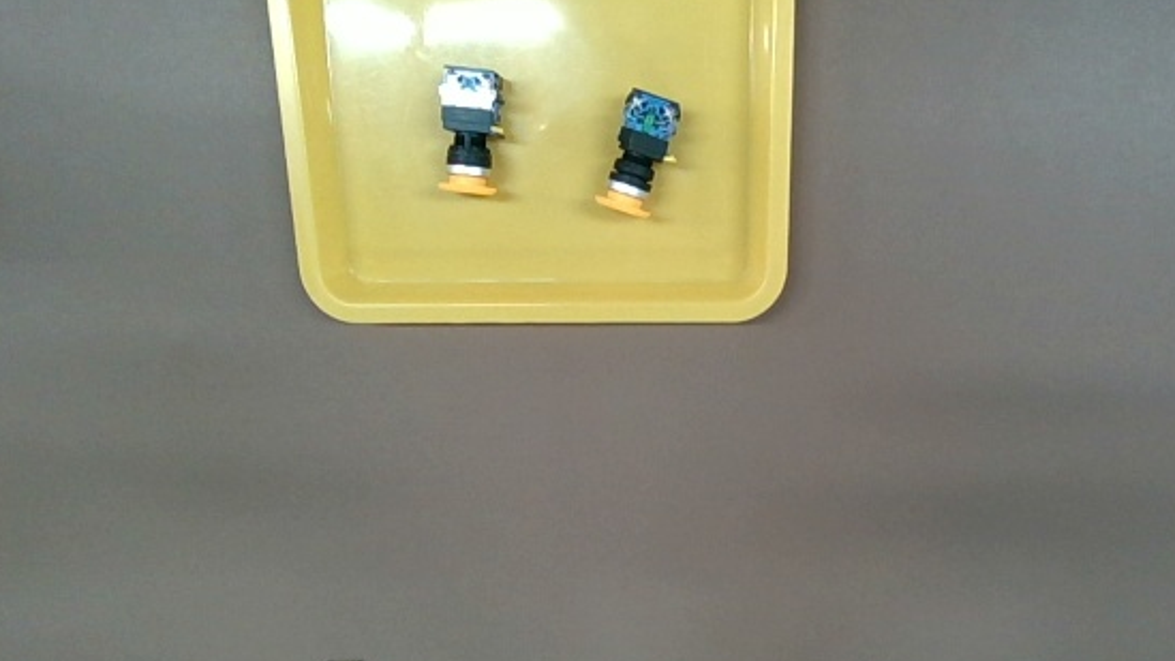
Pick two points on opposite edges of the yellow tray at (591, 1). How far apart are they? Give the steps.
Actual size ≈ 33.4 cm
Edges: (282, 112), (789, 107)
Size in the image = √((789 − 282)² + (112 − 107)²) = 507 px
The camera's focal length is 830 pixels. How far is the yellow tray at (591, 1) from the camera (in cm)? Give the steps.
Distance from the camera = focal length × actual size / size in the image = 830 × 33.4 / 507 = 54.7 cm
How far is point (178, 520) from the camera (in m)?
0.644
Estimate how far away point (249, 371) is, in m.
0.613
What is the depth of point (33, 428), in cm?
62.8
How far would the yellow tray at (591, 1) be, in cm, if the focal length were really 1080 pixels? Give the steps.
Distance from the camera = focal length × actual size / size in the image = 1080 × 33.4 / 507 = 71.1 cm
